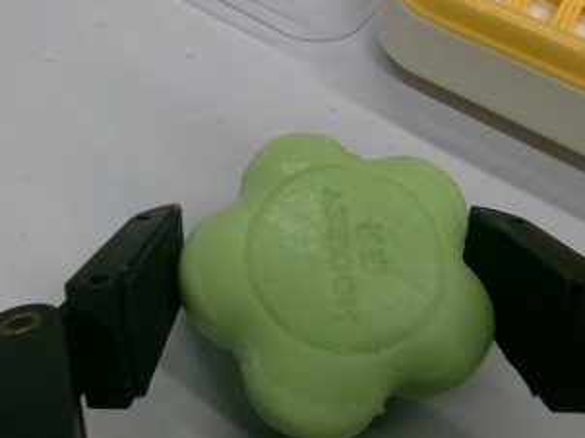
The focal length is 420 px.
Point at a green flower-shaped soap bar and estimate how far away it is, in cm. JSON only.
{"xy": [341, 295], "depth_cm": 7.0}
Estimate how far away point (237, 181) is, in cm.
12.6
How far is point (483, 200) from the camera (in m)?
0.127
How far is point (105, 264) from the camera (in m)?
0.068
